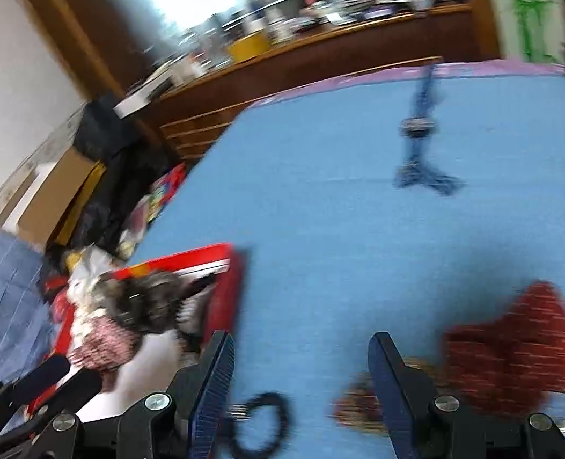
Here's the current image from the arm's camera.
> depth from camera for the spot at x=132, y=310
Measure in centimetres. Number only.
29.0
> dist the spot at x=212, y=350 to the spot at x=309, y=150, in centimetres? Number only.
38.1
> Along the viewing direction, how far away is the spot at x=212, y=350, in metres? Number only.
0.101
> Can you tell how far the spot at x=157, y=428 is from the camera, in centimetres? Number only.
6.5
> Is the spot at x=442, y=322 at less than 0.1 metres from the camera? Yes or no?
no
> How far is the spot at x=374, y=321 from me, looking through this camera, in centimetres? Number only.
23.2
